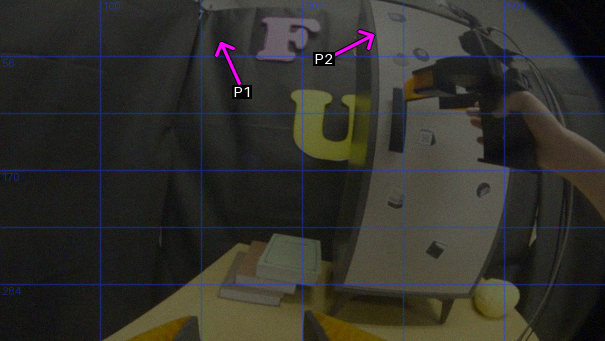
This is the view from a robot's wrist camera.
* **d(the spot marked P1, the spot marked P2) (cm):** 87.6
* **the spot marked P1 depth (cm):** 105.4
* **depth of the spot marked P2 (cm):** 50.1
